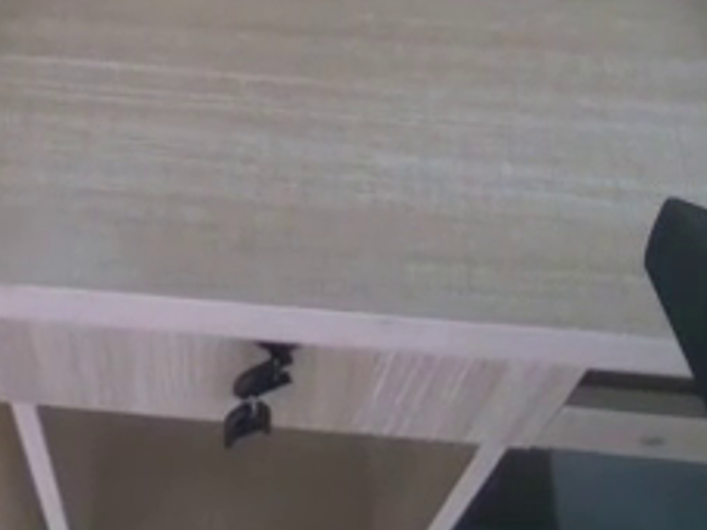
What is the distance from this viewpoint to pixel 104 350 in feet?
1.472

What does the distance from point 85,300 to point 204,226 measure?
0.057m

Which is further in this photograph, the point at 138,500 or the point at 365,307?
the point at 138,500

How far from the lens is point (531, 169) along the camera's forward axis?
18.02 inches

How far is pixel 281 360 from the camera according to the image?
44.1 centimetres

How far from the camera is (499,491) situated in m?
1.136

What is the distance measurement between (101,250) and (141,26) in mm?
129

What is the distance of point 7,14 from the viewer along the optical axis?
1.521 feet

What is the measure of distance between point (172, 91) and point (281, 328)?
122 millimetres

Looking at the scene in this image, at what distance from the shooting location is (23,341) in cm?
44.4

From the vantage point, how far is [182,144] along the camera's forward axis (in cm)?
43.6

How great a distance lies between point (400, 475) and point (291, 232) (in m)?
0.464

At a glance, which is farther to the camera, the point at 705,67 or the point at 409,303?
the point at 705,67

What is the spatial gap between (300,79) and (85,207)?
0.118 m

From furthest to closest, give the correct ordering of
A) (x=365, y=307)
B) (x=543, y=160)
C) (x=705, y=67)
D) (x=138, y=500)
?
(x=138, y=500), (x=705, y=67), (x=543, y=160), (x=365, y=307)

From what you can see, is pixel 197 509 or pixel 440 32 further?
pixel 197 509

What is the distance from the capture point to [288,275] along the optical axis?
0.407 metres

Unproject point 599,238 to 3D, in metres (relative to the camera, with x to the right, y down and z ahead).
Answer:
(0.096, -0.010, 0.442)

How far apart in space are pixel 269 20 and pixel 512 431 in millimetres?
231

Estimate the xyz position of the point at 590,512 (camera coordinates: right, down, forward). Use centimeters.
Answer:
(24.0, 26.1, 113.8)

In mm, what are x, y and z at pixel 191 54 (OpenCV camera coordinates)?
(-74, -96, 467)

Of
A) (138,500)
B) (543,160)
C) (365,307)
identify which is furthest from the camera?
(138,500)

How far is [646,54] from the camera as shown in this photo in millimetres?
510
